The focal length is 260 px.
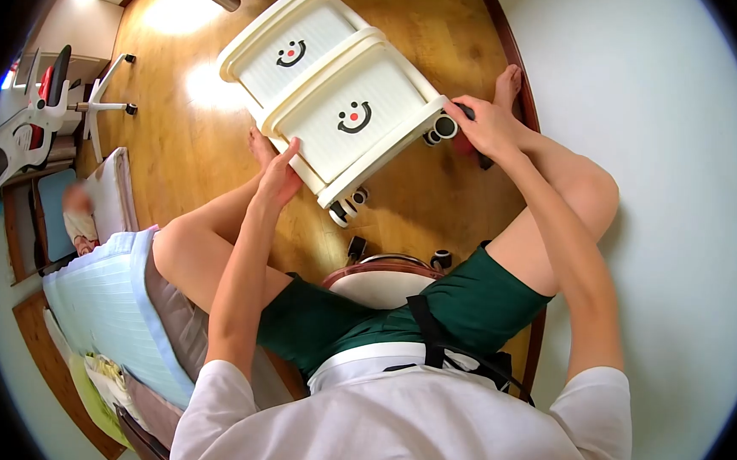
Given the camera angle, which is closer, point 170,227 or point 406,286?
point 170,227

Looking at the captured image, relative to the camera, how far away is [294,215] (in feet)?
2.660

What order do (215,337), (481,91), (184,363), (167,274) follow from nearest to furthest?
(215,337) < (167,274) < (184,363) < (481,91)

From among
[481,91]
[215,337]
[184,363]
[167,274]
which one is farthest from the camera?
[481,91]

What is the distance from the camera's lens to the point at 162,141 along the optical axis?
79.3 centimetres

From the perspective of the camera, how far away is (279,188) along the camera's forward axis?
43.0 centimetres

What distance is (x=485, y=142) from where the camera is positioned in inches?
12.37

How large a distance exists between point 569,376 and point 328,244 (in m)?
0.718

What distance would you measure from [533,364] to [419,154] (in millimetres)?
871

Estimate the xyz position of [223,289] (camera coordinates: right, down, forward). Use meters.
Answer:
(-0.219, 0.089, 0.341)

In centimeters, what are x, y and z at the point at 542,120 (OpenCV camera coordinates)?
(48.4, -31.0, 56.4)

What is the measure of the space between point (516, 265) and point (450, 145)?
0.450 meters

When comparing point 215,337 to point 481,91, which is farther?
point 481,91

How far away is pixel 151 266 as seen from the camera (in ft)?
1.190

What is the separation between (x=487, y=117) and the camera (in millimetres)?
310

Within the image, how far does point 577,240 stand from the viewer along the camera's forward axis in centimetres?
24.4

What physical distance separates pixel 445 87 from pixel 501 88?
0.168 meters

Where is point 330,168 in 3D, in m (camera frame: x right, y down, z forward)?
(-0.065, -0.104, 0.430)

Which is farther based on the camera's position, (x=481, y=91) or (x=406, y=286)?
(x=481, y=91)

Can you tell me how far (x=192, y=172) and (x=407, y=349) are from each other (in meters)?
0.946

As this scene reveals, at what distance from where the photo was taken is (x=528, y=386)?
2.525 feet

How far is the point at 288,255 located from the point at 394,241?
351mm

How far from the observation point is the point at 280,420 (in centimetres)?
20.8
